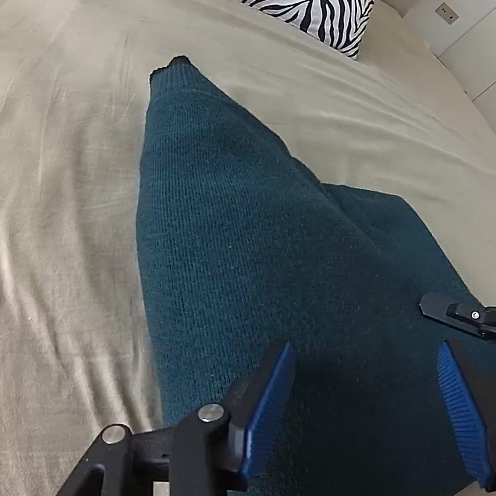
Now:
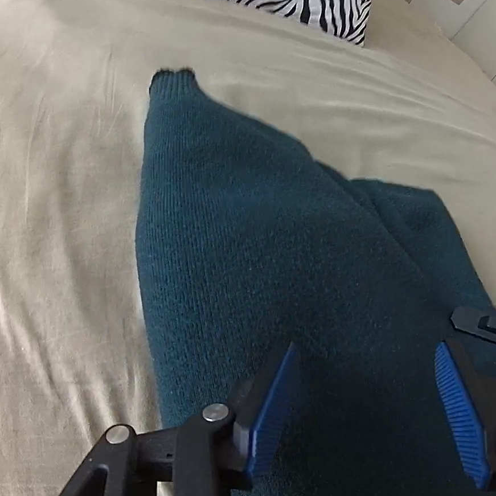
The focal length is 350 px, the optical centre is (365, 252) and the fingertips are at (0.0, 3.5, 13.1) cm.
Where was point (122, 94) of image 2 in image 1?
[136, 82]
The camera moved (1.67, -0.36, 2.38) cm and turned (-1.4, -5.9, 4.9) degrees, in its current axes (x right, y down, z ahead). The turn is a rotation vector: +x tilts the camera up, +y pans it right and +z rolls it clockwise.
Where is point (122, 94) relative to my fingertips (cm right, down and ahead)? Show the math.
Same point in image 1: (136, 82)
Lens distortion: too large to triangulate
Estimated depth: about 20.7 cm
Right of the camera: about -19.4 cm
Down from the camera: about -12.7 cm
From the fingertips = (right, down, depth) - fingertips = (-19.4, -12.7, 20.7) - (0.0, 3.5, 13.1) = (-19.4, -16.2, 7.6) cm
Between the fingers? no
